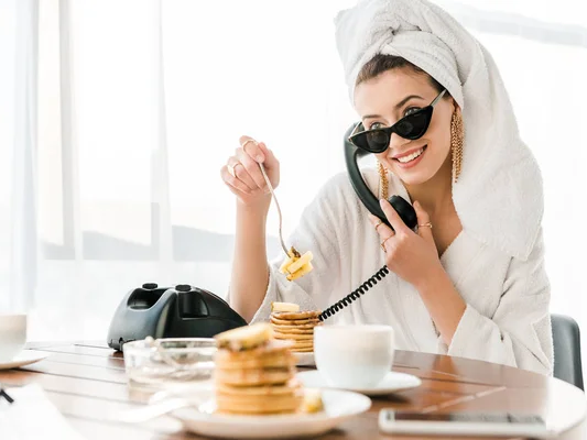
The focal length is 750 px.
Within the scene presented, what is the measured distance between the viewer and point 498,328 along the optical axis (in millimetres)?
1698

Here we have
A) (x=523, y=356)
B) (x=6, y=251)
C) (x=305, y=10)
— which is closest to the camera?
(x=523, y=356)

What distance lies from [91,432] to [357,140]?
1207 mm

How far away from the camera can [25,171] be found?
245cm

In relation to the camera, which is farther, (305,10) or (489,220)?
(305,10)

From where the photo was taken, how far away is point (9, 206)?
2.45 metres

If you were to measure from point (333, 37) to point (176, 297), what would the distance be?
6.75 ft

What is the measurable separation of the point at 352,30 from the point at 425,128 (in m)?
0.36

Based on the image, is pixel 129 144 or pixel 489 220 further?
pixel 129 144

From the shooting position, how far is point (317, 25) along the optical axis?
10.1 feet

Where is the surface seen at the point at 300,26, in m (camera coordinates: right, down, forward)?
(0.03, -0.78, 3.03)

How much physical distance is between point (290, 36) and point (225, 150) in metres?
0.57

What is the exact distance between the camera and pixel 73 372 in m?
1.09

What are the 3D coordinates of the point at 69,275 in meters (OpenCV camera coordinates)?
(-0.76, 0.19, 2.53)

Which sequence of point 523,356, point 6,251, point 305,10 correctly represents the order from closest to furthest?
1. point 523,356
2. point 6,251
3. point 305,10

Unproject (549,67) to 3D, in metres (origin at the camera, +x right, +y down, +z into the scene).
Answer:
(1.26, -0.75, 3.70)

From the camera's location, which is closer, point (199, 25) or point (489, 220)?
point (489, 220)

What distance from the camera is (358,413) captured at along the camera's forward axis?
0.67m

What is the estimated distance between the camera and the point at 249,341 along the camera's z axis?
2.13ft

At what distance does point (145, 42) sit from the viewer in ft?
8.72

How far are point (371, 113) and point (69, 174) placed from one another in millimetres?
1186

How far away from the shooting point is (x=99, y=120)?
2.58m

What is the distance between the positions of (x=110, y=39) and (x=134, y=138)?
35cm
